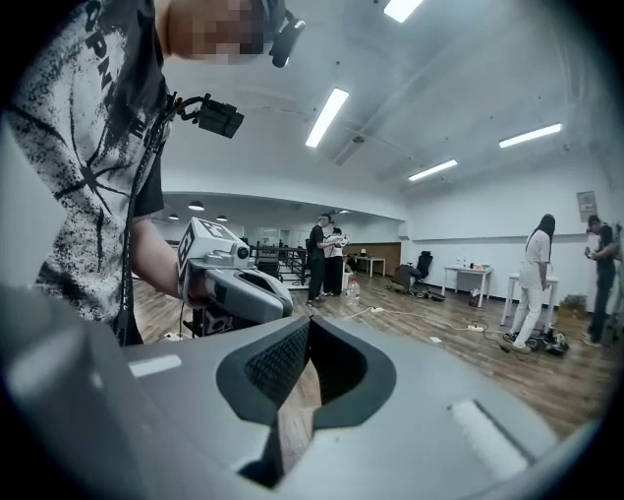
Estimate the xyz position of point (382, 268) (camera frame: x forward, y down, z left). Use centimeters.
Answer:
(580.3, 76.6, -293.0)

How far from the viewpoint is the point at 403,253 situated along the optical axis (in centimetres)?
544.9

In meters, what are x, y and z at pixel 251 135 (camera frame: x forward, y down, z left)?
(2.817, -2.698, 1.444)

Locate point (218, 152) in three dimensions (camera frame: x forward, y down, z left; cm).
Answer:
(280.5, -233.3, 224.7)

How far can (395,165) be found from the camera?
12.432 feet

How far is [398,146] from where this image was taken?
2.963 m

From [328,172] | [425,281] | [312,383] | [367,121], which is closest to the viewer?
[312,383]

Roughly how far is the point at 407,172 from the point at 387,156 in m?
1.106

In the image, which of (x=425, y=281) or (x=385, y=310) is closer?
(x=385, y=310)

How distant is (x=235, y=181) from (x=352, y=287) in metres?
3.849

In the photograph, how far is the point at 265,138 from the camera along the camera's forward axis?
294.9 centimetres

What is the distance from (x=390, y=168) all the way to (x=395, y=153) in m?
0.708

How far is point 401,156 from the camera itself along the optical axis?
3.386m

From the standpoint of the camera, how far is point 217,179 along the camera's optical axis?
2.871 m

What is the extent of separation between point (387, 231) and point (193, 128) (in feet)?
23.158

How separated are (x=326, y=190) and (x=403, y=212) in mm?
3108

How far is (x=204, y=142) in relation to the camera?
2.650 m

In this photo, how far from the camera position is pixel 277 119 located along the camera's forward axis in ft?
7.946

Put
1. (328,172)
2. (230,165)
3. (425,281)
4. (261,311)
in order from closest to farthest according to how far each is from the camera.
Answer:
(261,311), (230,165), (328,172), (425,281)

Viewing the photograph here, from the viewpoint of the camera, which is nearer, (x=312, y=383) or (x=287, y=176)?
(x=312, y=383)

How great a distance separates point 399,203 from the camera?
471.2 cm

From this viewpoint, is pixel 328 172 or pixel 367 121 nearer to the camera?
pixel 367 121

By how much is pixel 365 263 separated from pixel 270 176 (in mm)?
5073
